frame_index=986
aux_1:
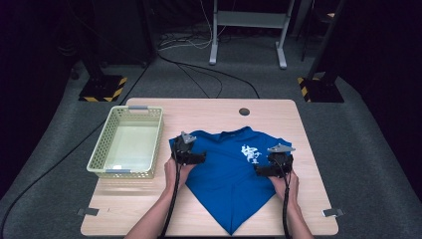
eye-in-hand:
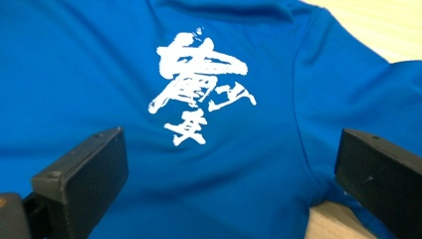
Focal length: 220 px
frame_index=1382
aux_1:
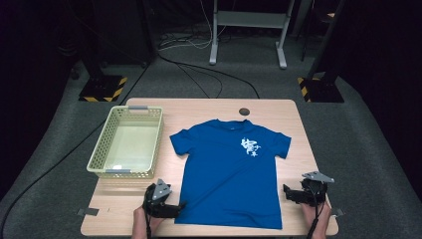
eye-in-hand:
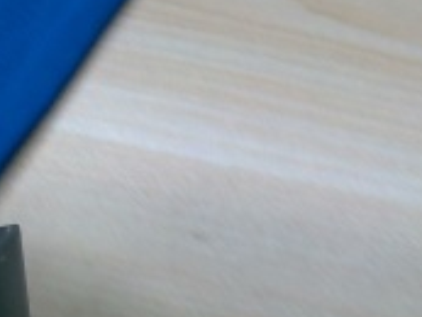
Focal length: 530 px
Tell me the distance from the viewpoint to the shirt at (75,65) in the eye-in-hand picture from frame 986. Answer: Approx. 15.0 centimeters.
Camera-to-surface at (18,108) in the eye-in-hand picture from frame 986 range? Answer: Approx. 13.3 centimeters.
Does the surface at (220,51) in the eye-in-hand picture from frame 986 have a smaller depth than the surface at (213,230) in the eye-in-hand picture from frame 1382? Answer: No.
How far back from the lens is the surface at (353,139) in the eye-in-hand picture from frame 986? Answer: Approx. 7.8 centimeters.
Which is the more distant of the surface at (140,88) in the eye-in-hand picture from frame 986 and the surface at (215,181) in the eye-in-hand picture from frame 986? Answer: The surface at (140,88) in the eye-in-hand picture from frame 986.
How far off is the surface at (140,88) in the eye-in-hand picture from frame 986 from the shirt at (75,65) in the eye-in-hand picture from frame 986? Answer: Approx. 5.2 centimeters.
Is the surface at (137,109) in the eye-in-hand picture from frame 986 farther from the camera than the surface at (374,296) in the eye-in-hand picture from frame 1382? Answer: Yes.
